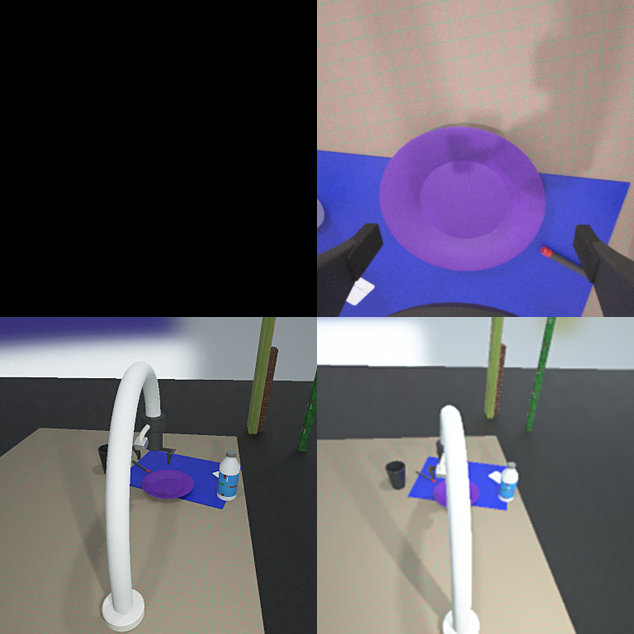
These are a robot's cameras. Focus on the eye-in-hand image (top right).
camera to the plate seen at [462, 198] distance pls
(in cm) 24.0
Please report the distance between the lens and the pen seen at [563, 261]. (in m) 0.252
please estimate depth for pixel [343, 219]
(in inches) 10.5
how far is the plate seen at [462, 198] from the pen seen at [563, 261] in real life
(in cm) 15.7
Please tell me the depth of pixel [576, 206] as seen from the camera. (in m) 0.235
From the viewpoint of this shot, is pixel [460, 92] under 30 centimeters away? Yes
